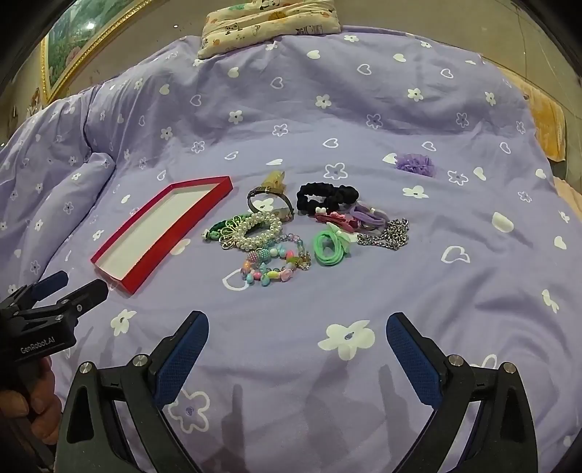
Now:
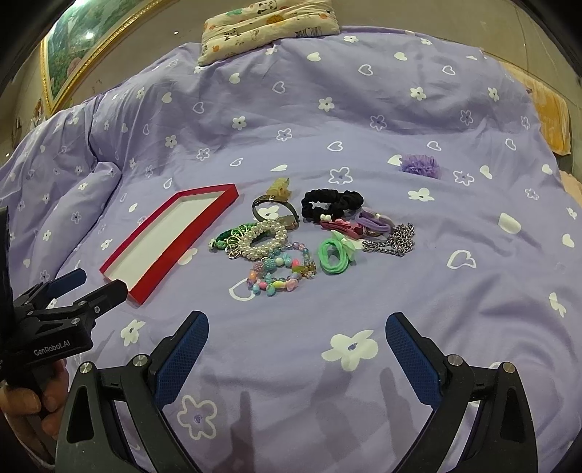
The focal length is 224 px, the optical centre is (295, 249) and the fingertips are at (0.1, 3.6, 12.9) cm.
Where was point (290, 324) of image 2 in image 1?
[285, 313]
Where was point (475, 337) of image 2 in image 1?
[470, 329]
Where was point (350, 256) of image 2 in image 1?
[345, 248]
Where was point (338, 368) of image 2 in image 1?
[334, 357]
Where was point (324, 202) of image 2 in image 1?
[319, 195]
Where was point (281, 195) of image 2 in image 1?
[277, 188]
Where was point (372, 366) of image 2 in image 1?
[370, 354]
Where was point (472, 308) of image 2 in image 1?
[467, 301]
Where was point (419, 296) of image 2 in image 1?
[413, 288]
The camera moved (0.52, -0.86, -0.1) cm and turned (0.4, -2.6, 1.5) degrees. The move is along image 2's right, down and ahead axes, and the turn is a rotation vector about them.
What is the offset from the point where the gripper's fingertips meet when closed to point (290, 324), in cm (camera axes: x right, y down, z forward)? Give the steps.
Same point in image 1: (285, 313)
Lens distortion: small
Without the rotation = (285, 313) rotated by (-0.4, 2.6, -1.5) degrees = (297, 315)
Shift in y = 315 − 324 = -9 px, too small to triangulate
Estimated depth ≈ 19.2 cm
Right of the camera ≈ -0.4 cm
Down from the camera ≈ 6.7 cm
From the fingertips = (right, down, depth) − fingertips = (-0.4, 6.7, 19.2) − (0.1, 3.6, 12.9) = (-0.5, 3.1, 6.3) cm
Would closing now pinch that exact spot? no
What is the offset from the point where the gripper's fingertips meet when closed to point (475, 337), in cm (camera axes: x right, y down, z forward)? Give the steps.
Same point in image 1: (470, 329)
Lens distortion: too large to triangulate
Estimated depth ≈ 13.0 cm
Right of the camera ≈ 14.8 cm
Down from the camera ≈ 7.3 cm
From the fingertips = (right, down, depth) − fingertips = (14.8, 7.3, 13.0) − (0.1, 3.6, 12.9) = (14.7, 3.7, 0.1) cm
Would closing now pinch that exact spot? no
